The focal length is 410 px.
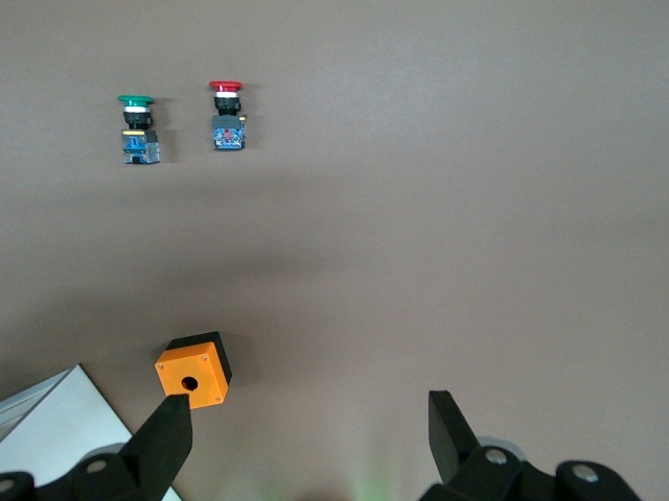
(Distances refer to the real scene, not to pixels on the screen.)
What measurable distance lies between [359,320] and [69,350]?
0.422 meters

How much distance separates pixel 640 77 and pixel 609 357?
1.326 ft

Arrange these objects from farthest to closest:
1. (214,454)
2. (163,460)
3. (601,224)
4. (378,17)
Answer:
1. (214,454)
2. (601,224)
3. (378,17)
4. (163,460)

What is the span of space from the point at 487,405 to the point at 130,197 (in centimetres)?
60.9

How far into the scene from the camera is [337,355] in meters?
0.602

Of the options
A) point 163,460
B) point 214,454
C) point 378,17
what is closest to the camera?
point 163,460

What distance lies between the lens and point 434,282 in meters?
0.575

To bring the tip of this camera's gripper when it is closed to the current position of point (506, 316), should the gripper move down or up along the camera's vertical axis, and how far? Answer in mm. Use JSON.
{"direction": "down", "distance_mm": 36}

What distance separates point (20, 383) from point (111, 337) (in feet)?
0.519

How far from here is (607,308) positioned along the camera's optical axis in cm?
59.8

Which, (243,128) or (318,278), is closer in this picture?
(243,128)

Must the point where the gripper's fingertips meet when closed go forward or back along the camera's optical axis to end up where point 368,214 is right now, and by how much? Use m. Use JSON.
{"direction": "forward", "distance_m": 0.379}

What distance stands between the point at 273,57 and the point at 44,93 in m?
0.279

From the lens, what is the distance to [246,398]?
24.25 inches

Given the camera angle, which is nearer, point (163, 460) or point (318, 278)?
point (163, 460)

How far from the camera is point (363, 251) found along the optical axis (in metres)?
0.557

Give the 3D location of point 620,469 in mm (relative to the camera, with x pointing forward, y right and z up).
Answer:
(688, 486, -373)

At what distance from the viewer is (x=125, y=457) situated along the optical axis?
0.114 meters

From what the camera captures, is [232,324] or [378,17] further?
[232,324]

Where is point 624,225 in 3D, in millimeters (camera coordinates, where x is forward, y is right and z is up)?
(562, 404, 37)

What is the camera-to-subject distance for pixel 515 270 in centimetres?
57.5

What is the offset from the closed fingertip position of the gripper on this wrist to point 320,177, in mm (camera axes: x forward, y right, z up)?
(363, -11, 156)

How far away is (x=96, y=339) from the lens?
1.895ft

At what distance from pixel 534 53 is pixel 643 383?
0.537 m

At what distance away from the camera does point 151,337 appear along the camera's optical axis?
0.581 m

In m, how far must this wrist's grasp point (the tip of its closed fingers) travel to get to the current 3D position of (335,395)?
0.485

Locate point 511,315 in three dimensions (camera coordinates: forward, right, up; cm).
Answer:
(59.5, 25.8, -9.4)
